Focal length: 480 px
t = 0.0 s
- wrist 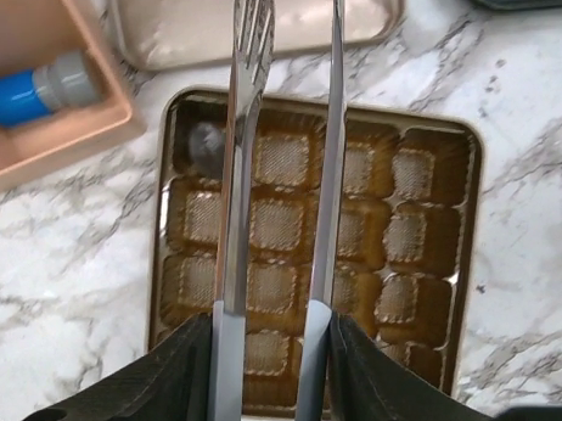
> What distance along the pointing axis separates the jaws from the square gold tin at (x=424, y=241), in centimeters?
14.2
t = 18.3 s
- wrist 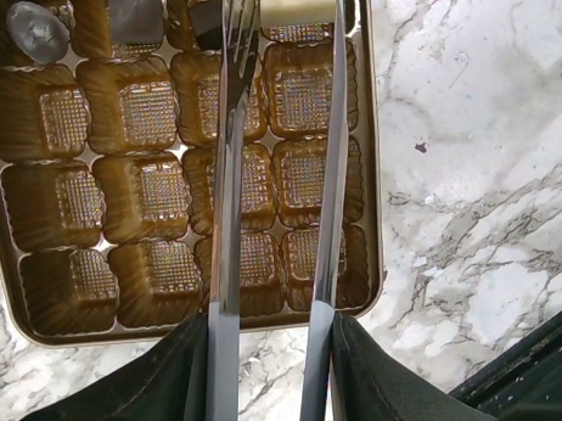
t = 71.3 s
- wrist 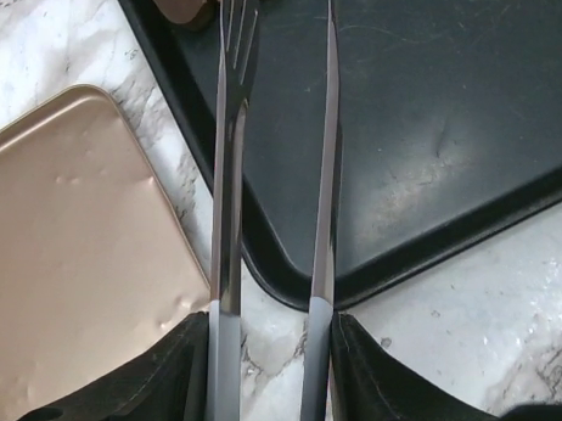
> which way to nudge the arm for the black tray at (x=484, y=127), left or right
right
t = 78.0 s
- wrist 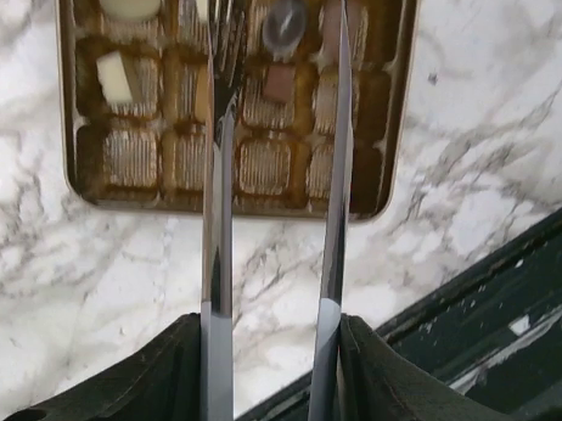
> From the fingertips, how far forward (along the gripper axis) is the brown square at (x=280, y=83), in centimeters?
17.8
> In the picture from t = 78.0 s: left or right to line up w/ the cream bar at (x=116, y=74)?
left
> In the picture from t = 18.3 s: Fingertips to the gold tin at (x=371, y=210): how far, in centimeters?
10.2
